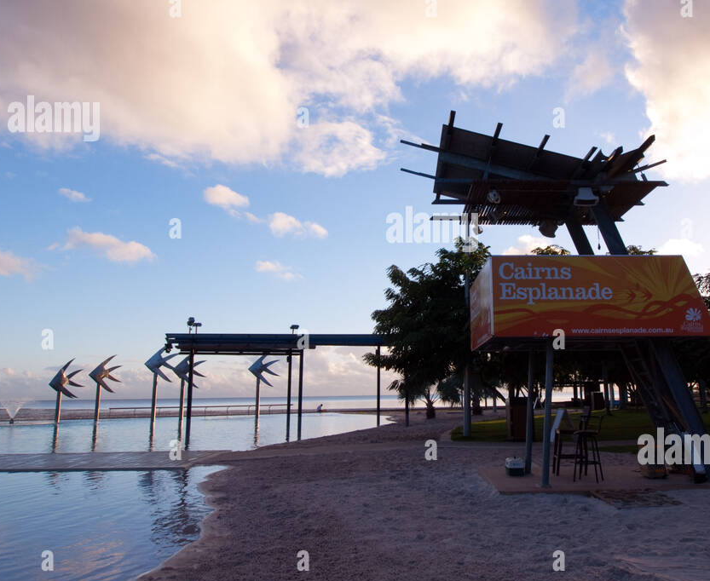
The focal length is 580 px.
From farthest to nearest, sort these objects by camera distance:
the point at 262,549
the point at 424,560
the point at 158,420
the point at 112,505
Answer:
the point at 158,420 > the point at 112,505 > the point at 262,549 > the point at 424,560

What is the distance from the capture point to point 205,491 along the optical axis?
1601 cm

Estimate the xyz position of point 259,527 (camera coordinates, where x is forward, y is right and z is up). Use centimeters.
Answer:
(1105, -167, -432)

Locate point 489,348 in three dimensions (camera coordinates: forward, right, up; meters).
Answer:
(15.09, 3.60, -1.55)

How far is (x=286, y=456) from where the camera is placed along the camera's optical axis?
24.0m

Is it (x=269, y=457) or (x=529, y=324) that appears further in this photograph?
(x=269, y=457)

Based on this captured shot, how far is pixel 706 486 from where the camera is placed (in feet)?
40.3

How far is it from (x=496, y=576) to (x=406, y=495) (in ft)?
22.0

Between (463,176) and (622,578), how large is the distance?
36.6 ft

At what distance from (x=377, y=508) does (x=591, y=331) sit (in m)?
6.12

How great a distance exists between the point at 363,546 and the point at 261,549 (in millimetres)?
1600

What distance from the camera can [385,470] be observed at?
18.1 metres

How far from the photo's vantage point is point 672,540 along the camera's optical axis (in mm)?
8169

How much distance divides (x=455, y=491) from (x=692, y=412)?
19.7ft

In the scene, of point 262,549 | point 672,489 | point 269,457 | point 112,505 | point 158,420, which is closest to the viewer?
point 262,549

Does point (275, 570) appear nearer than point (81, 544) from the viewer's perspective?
Yes

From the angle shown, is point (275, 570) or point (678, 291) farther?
point (678, 291)

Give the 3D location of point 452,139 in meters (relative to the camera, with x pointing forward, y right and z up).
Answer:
(14.98, 2.60, 4.00)

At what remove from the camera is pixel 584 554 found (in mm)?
7740

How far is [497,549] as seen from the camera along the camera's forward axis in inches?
325

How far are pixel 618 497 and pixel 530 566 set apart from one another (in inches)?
209

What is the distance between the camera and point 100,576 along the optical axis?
8.56m

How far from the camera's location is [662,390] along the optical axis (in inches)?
533
